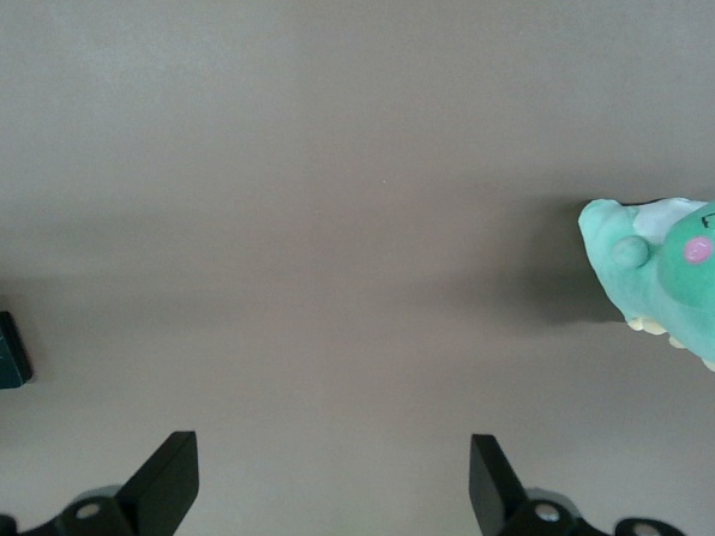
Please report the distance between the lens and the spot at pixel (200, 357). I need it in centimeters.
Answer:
49.5 centimeters.
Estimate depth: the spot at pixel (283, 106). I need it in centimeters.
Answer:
40.8 centimeters.
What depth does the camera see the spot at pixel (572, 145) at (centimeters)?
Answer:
41.1 centimeters.
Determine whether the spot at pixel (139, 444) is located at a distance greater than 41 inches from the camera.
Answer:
No.
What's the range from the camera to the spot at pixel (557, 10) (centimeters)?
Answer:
37.6 centimeters.
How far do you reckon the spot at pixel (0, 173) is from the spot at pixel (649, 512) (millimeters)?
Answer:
801 millimeters.
